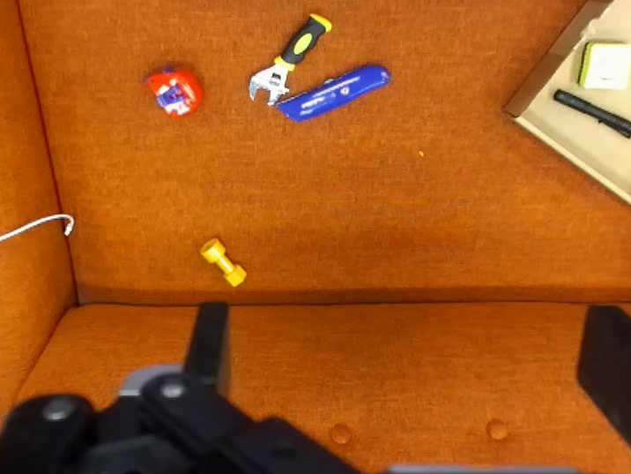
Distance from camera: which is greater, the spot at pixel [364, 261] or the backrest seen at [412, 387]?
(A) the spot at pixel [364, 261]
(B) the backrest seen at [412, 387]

A

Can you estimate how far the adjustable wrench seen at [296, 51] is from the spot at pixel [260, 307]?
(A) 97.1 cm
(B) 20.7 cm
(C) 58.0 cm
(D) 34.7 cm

D

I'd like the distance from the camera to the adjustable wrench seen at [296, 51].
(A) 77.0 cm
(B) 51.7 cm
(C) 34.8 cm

A

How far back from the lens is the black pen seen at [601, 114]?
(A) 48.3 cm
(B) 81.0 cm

B

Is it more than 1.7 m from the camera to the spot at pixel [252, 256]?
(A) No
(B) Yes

A

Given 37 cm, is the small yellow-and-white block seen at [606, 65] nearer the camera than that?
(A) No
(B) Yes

A

